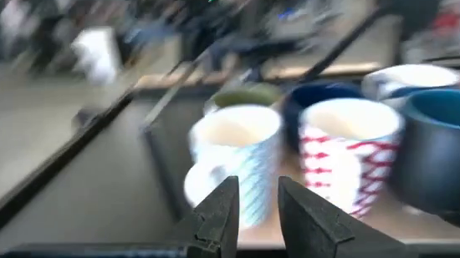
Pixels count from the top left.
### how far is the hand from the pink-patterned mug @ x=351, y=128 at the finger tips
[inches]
7.6 inches

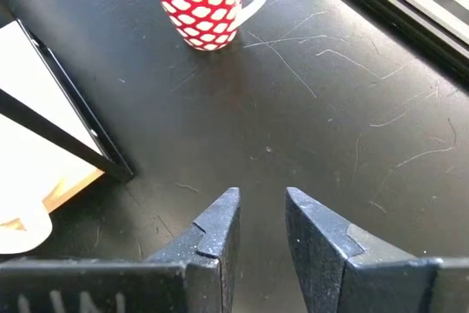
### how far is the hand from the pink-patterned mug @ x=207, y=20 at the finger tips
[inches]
8.2 inches

